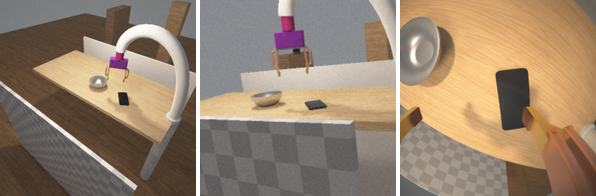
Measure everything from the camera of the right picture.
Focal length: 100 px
Please find the distance between the bowl and the gripper's fingertips. (Unit: millimeters) Answer in JSON.
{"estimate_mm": 221}
Relative to where the hand is now, is the phone left or right? Answer in JSON.
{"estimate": "right"}
Question for the scene: gripper goes 60 mm ahead in its facing direction — is the phone still beyond it? Answer in JSON.
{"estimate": true}
